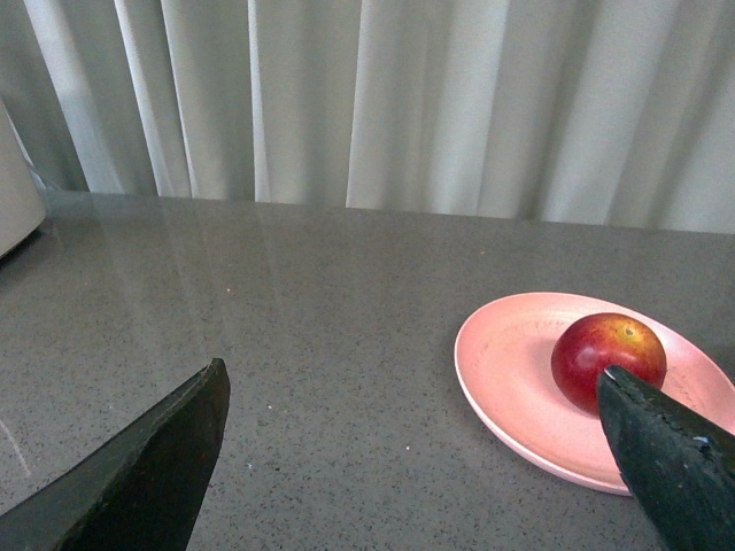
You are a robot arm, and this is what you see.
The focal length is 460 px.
1. Tell me how far into the scene pixel column 523, row 424 sits, measured from the camera.
About 36.7 cm
2. Camera distance of pixel column 233, row 457?
About 34.5 cm
3. What's the z-distance of pixel column 339, row 220 from the camera?
About 71.6 cm
4. Tell me which of pixel column 579, row 116 and pixel column 60, row 119 sits nearer to the lens.
Pixel column 579, row 116
